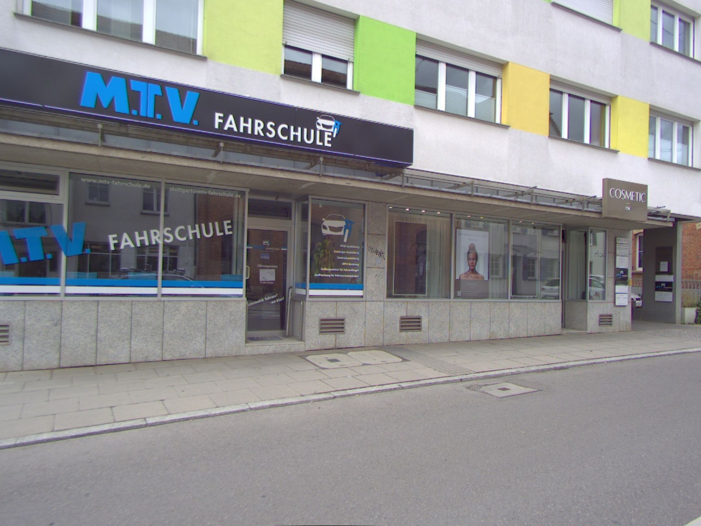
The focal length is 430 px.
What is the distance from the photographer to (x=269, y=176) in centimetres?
649

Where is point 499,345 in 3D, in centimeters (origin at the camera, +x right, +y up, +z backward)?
(286, -153, -846)

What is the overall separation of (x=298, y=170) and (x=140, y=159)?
2209mm

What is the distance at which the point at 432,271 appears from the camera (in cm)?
981

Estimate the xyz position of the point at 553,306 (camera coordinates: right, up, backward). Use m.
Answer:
(4.84, -0.99, -10.54)

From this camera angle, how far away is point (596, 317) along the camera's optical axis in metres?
11.4

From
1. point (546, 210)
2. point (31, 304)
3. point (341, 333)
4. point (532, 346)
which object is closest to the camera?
point (31, 304)

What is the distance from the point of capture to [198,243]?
12.8m

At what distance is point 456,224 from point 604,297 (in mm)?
4856

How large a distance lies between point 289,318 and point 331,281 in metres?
1.60

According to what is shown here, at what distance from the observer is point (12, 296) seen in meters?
5.62

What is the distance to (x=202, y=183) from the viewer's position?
22.2 feet

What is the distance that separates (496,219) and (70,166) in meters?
8.95

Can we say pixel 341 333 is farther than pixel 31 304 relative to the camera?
Yes

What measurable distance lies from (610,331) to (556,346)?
133 inches

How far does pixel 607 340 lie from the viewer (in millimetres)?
9427

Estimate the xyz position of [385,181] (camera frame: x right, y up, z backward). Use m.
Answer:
(0.58, 1.31, -7.24)

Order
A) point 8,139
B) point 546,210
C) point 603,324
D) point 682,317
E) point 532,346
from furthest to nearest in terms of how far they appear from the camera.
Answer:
point 682,317
point 603,324
point 546,210
point 532,346
point 8,139

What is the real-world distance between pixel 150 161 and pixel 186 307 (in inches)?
85.4

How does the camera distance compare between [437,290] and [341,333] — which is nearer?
[341,333]

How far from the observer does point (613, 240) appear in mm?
11606

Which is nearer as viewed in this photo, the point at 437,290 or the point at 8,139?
the point at 8,139

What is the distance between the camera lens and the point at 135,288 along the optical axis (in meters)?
6.37
